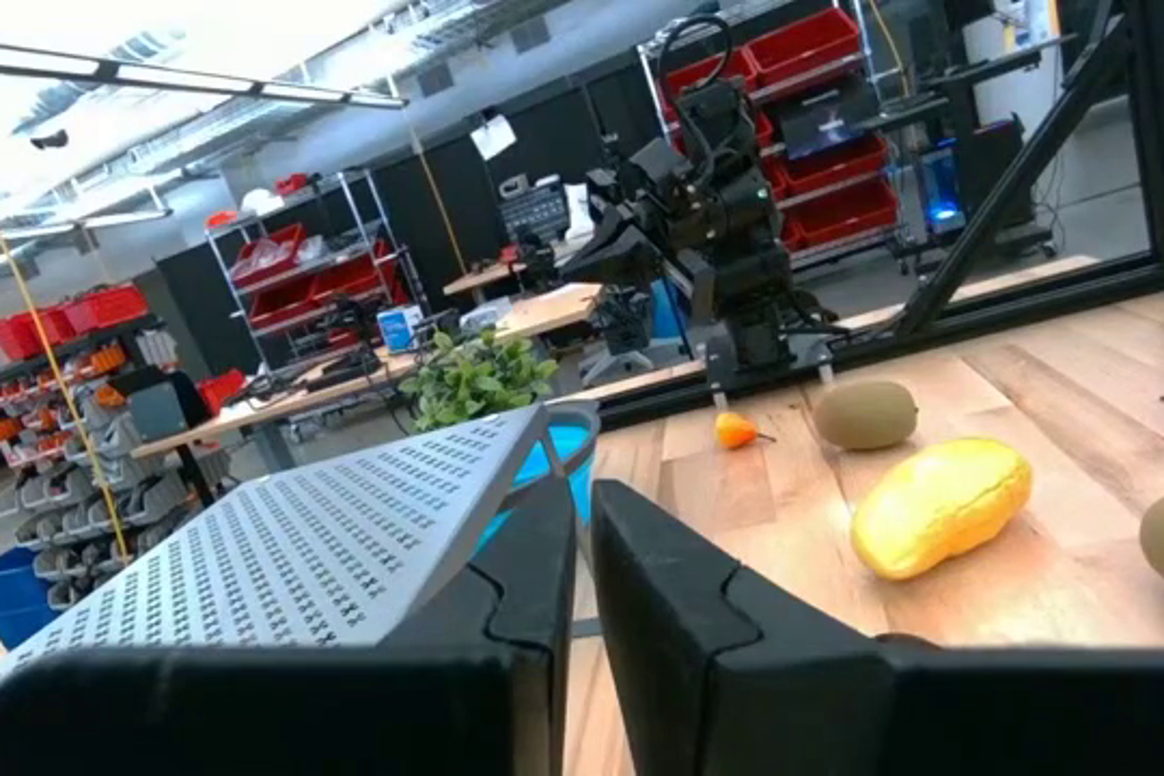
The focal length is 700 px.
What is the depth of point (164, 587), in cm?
34.1
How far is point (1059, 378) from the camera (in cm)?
54.0
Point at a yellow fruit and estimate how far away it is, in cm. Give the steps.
Pixel: (940, 505)
Endpoints: (857, 549), (1022, 459)
Span in pixels = sqrt((1022 - 857)^2 + (549 - 459)^2) = 188 px
Actual span ≈ 10.9 cm
Depth = focal length * actual span / span in pixels = 700 * 10.9 / 188 = 40.6 cm
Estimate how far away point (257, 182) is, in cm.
521.5
